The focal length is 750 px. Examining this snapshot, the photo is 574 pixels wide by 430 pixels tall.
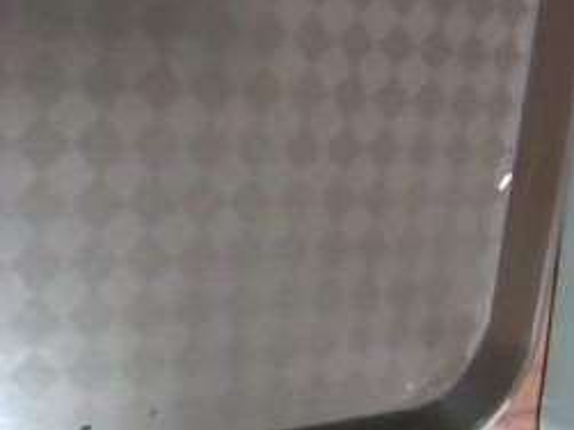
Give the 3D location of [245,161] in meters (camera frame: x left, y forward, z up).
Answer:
(0.014, 0.240, 0.017)

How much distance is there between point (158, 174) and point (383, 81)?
0.291 ft

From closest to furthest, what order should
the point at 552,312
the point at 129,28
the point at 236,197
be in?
1. the point at 129,28
2. the point at 236,197
3. the point at 552,312

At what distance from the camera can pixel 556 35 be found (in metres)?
0.304

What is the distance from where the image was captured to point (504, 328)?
0.318 metres

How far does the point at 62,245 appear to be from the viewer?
0.210 metres

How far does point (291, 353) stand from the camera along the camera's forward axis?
0.266 meters

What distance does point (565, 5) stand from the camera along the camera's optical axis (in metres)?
0.303

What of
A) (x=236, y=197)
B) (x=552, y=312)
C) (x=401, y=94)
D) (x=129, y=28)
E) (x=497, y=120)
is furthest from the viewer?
(x=552, y=312)

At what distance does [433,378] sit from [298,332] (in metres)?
0.072

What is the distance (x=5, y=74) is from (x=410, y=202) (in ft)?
0.505

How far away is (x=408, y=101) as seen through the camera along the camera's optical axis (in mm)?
273

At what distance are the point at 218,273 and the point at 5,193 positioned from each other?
0.247 feet

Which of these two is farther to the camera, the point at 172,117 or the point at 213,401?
the point at 213,401

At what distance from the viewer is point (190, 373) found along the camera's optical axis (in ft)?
0.801

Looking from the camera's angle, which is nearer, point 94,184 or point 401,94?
point 94,184

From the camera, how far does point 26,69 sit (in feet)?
0.638

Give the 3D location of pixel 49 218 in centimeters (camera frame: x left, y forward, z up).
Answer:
(6.9, 20.6, -0.1)

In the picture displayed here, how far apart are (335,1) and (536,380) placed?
200 millimetres

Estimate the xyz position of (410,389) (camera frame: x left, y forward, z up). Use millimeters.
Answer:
(-46, 303, -69)

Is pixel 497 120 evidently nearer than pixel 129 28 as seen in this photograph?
No

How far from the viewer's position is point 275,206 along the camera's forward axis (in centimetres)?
25.0

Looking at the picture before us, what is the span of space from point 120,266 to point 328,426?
0.109 meters
